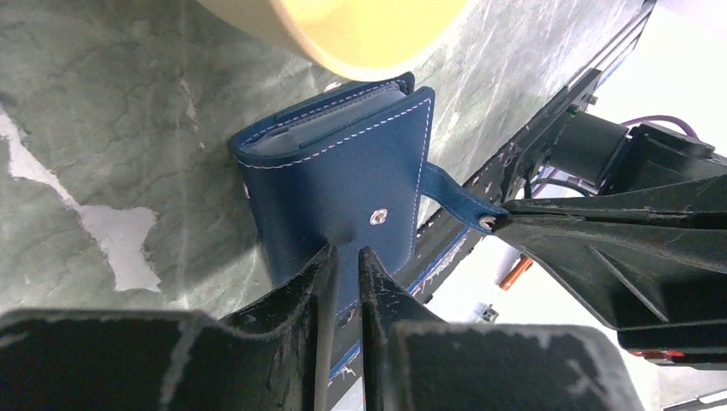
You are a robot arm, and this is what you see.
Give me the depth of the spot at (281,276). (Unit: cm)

about 14.6 cm

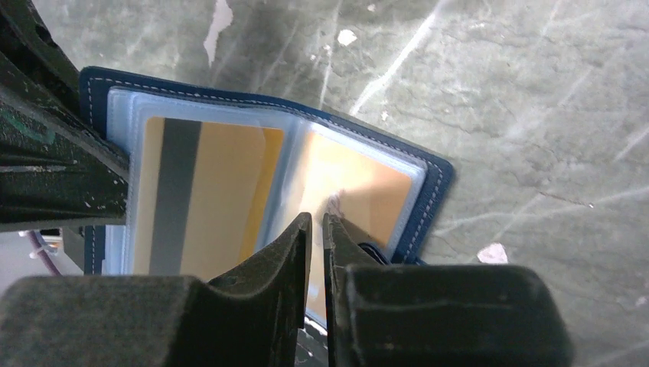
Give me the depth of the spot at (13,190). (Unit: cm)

about 12.0 cm

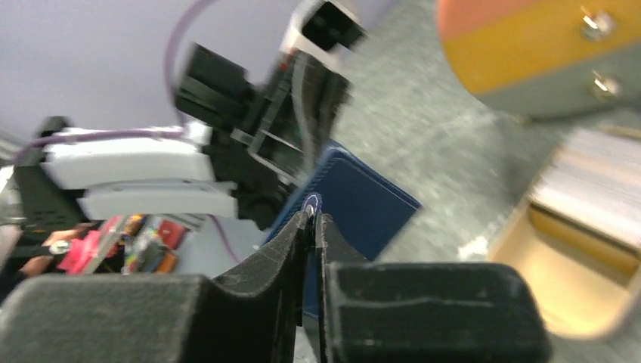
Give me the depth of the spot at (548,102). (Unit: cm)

about 33.9 cm

